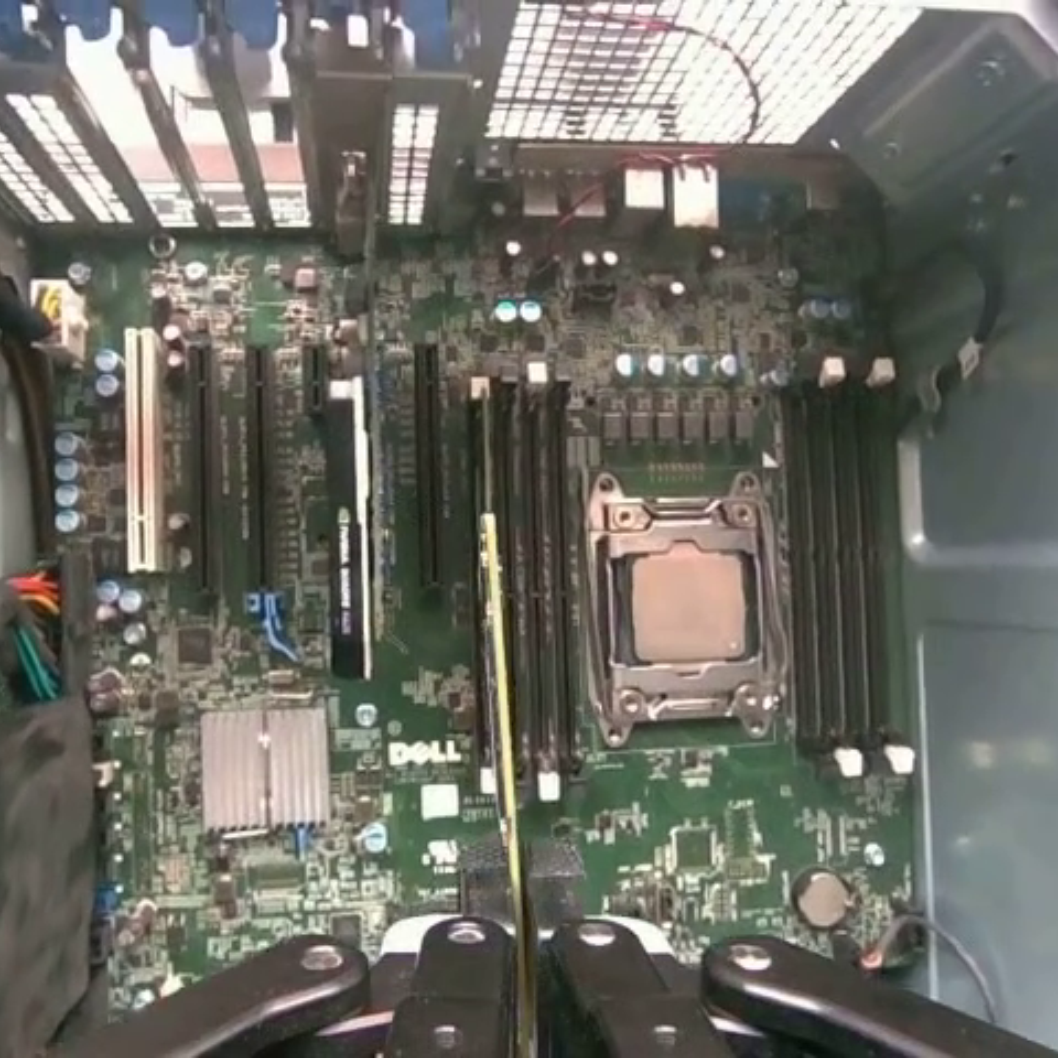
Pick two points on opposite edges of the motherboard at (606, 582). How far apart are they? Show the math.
Actual size ≈ 30.6 cm
Edge pixels: (97, 624), (896, 559)
Apparent size = √((896 − 97)² + (624 − 559)²) = 802 px
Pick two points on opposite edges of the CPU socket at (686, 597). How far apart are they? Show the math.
Actual size ≈ 8.3 cm
Edge pixels: (686, 499), (686, 719)
Apparent size = 719 − 499 = 220 px
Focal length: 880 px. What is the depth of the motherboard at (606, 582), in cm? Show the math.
Distance = focal length × actual size / apparent size = 880 × 30.6 / 802 = 33.6 cm
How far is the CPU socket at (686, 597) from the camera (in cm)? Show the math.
Distance = focal length × actual size / apparent size = 880 × 8.3 / 220 = 33.2 cm
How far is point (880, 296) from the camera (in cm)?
34.3
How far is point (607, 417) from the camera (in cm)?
33.2
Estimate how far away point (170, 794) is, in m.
0.31
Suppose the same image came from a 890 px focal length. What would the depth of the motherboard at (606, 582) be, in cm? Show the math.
Distance = focal length × actual size / apparent size = 890 × 30.6 / 802 = 34.0 cm
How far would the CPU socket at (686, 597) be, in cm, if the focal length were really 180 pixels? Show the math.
Distance = focal length × actual size / apparent size = 180 × 8.3 / 220 = 6.8 cm
